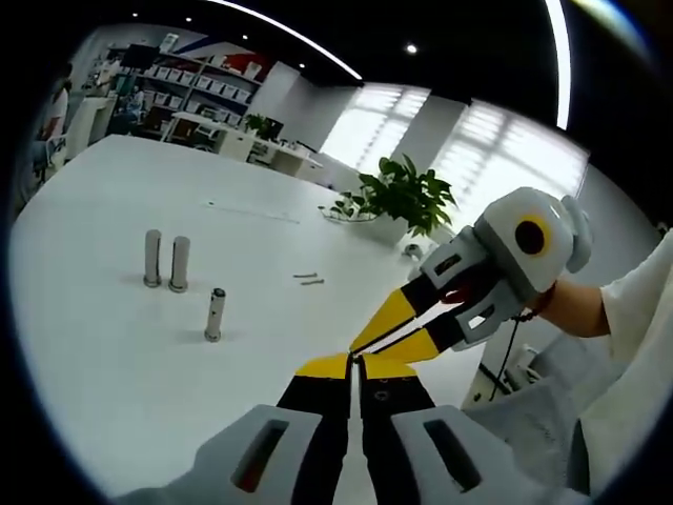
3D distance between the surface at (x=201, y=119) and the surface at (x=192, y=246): 329 centimetres
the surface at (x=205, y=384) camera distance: 14 centimetres
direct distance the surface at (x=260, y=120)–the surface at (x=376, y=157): 192 centimetres
